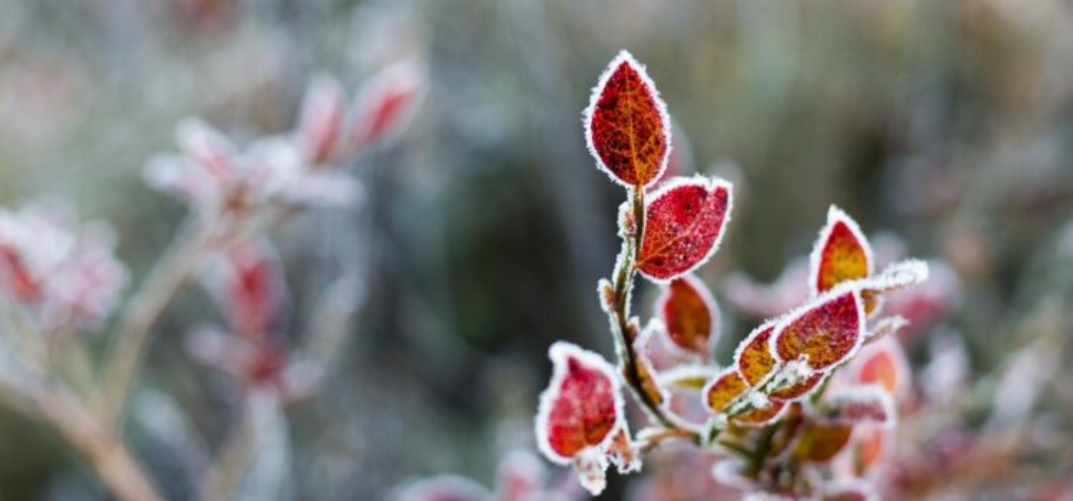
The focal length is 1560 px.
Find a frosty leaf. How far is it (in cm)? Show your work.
Position in the image: (628, 123)
Edge pixels: (618, 53), (637, 185)
Span in pixels = sqrt((637 - 618)^2 + (185 - 53)^2) = 133 px
Actual span: about 1.8 cm
Depth = focal length * actual span / span in pixels = 1560 * 1.8 / 133 = 21.1 cm
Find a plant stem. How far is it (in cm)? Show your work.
Position in the image: (623, 315)
Edge pixels: (631, 189), (657, 421)
Span in pixels = sqrt((657 - 631)^2 + (421 - 189)^2) = 233 px
Actual span: about 3.1 cm
Depth = focal length * actual span / span in pixels = 1560 * 3.1 / 233 = 20.8 cm
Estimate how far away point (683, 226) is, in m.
0.216
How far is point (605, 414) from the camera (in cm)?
22.4
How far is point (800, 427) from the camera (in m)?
0.243
